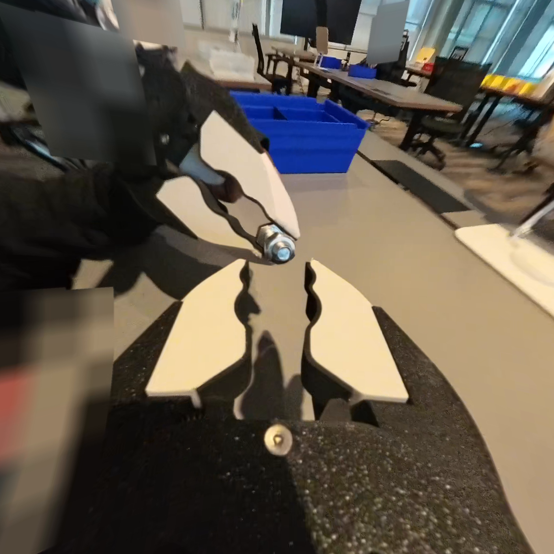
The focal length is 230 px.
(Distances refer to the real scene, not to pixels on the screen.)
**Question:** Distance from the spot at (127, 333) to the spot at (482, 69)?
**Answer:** Roughly 4.11 meters in a straight line.

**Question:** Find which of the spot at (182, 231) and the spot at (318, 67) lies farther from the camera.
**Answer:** That's the spot at (318, 67).

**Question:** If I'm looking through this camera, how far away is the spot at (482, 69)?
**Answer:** About 2.57 meters from the camera.

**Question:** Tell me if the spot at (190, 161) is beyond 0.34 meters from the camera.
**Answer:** nope

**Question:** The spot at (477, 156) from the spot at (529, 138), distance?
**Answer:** Looks like 0.54 meters.

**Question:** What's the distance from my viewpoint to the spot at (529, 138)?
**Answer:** The camera is 3.16 meters from the spot at (529, 138).

